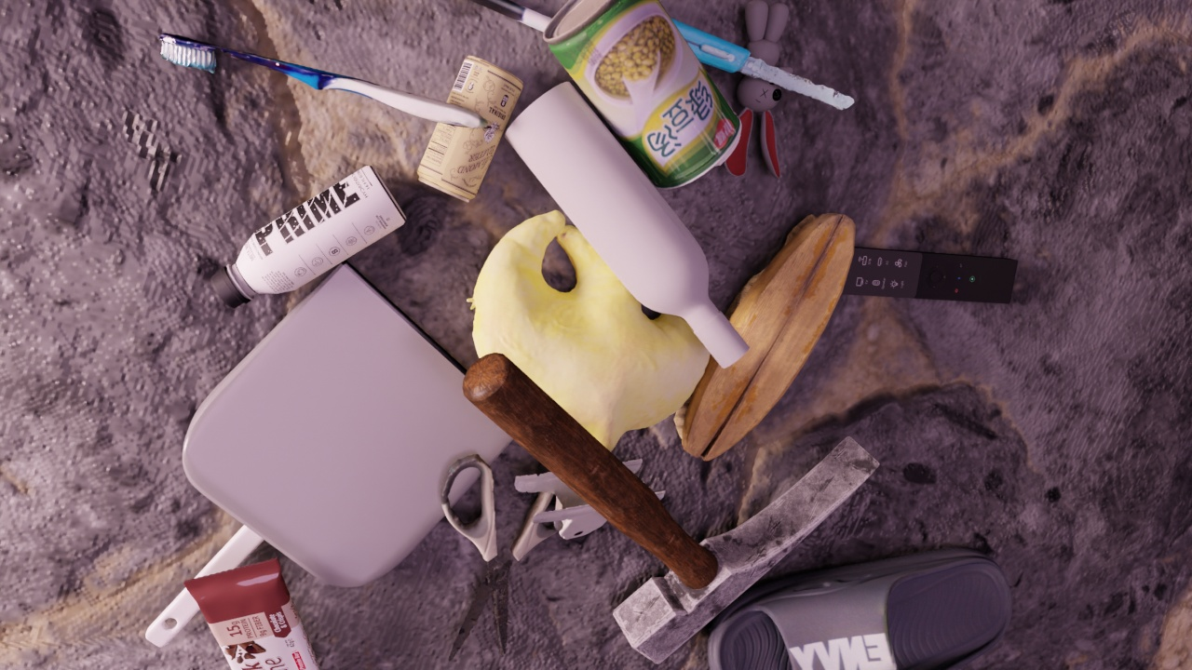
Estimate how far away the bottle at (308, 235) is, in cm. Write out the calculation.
Endpoints: (217, 294), (388, 190)
True size ~ 11.9 cm
Size in pixels = sqrt((388 - 217)**2 + (294 - 190)**2) = 200 px
Focal length ~ 850 px
Depth = focal length * true size / size in pixels = 850 * 11.9 / 200 = 50.6 cm
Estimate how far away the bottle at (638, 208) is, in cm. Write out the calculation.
Endpoints: (532, 104), (739, 359)
True size ~ 20.3 cm
Size in pixels = sqrt((739 - 532)**2 + (359 - 104)**2) = 328 px
Depth = focal length * true size / size in pixels = 850 * 20.3 / 328 = 52.6 cm
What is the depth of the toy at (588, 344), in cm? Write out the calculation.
Endpoints: (490, 251), (674, 413)
True size ~ 15.9 cm
Size in pixels = sqrt((674 - 490)**2 + (413 - 251)**2) = 245 px
Depth = focal length * true size / size in pixels = 850 * 15.9 / 245 = 55.2 cm
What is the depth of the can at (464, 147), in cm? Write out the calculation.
Endpoints: (495, 65), (441, 191)
True size ~ 8.3 cm
Size in pixels = sqrt((495 - 441)**2 + (191 - 65)**2) = 137 px
Depth = focal length * true size / size in pixels = 850 * 8.3 / 137 = 51.5 cm
